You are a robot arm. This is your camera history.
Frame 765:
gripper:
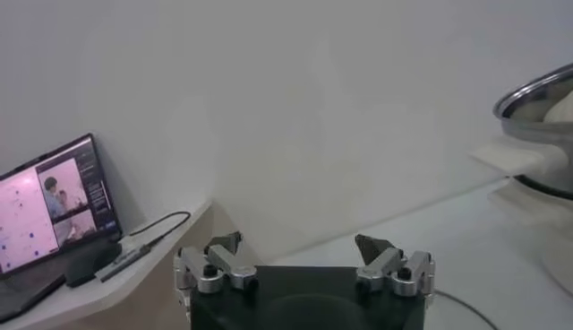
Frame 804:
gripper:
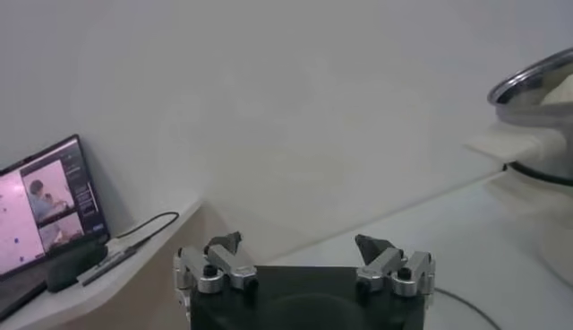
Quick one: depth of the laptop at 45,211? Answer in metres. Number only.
0.672

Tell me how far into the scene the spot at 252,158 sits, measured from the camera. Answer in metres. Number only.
0.651

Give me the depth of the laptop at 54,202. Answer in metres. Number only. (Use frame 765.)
0.697

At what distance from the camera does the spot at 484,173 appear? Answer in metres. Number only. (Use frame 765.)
0.618

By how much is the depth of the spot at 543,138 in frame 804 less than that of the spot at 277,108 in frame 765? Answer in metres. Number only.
0.392

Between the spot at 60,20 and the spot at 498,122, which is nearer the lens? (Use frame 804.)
spot at 498,122

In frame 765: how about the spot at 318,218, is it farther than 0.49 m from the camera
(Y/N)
Y.

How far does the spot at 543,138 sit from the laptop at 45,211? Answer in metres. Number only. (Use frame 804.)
0.893

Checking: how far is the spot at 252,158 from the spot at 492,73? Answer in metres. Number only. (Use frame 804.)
0.510

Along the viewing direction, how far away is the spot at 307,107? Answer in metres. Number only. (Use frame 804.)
0.615

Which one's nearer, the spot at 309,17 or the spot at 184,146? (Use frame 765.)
spot at 309,17

